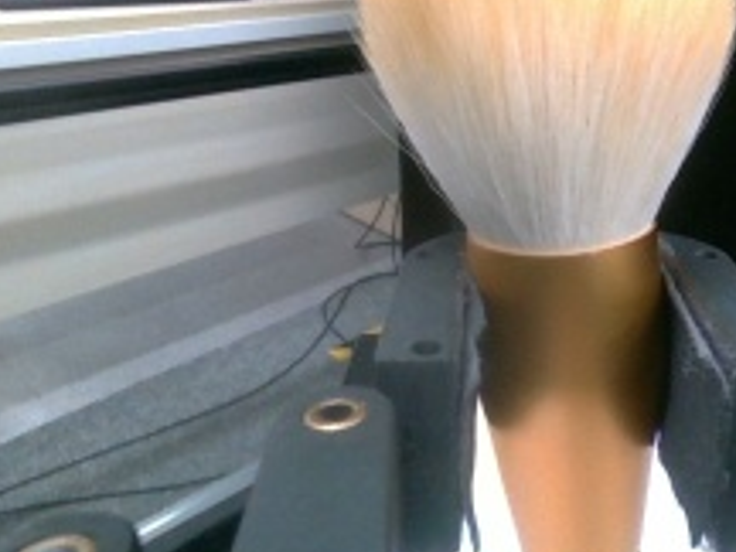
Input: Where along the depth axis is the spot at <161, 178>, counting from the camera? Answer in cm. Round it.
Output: Around 147 centimeters.
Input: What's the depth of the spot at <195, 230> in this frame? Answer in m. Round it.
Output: About 1.57 meters from the camera.
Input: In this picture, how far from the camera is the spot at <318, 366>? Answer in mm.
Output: Somewhere near 1686 millimeters.
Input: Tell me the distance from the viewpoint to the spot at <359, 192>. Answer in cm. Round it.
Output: Its depth is about 184 centimeters.
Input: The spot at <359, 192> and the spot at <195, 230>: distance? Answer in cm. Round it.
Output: 43 centimeters
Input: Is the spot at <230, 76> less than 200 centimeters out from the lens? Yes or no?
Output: Yes
